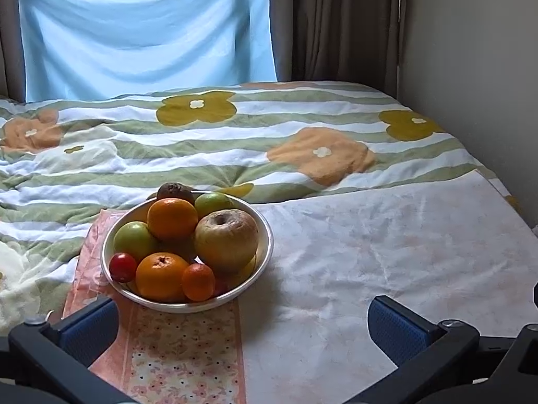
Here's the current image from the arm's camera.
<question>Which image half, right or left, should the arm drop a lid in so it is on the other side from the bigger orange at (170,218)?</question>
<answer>Right</answer>
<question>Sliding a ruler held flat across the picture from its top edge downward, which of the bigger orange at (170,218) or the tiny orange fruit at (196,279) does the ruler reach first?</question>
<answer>The bigger orange</answer>
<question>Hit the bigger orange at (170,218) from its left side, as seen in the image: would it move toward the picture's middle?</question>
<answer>Yes</answer>
